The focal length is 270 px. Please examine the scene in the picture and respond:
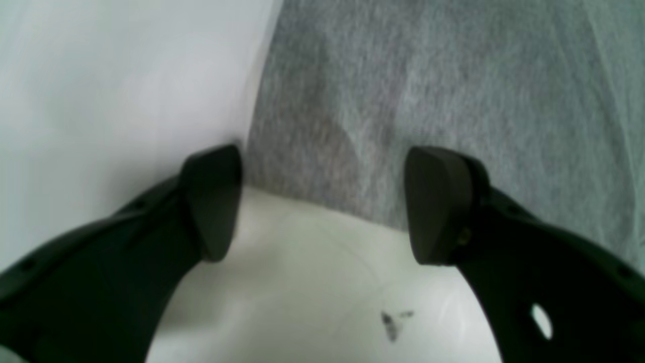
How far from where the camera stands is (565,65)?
18.4cm

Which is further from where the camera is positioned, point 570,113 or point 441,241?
point 570,113

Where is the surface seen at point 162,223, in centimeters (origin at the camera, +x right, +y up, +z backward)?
(-4.2, -1.0, -7.0)

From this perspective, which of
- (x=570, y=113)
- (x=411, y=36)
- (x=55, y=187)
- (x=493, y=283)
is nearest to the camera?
(x=493, y=283)

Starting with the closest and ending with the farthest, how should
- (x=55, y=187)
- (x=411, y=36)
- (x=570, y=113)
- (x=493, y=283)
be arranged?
1. (x=493, y=283)
2. (x=55, y=187)
3. (x=411, y=36)
4. (x=570, y=113)

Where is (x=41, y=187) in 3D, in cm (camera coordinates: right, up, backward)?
(-10.7, -0.1, -10.1)

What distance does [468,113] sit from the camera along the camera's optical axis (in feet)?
0.516

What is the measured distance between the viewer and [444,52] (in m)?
0.156

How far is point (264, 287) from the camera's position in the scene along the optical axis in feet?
0.392

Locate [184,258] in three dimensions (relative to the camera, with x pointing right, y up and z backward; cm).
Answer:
(-4.2, -2.2, -8.0)

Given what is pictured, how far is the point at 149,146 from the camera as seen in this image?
111 millimetres

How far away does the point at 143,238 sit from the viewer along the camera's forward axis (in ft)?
0.212

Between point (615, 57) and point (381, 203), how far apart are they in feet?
0.740

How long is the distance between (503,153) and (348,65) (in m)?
0.105

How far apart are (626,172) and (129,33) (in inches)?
12.40

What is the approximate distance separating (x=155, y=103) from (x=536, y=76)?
219 mm

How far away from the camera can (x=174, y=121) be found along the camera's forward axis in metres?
0.115

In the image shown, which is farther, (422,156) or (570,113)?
(570,113)

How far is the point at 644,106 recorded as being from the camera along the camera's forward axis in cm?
20.7

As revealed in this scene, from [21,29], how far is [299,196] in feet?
0.414

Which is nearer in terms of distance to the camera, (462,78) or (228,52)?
(228,52)

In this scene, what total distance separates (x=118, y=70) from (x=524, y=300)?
0.158 m

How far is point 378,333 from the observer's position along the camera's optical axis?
133 millimetres
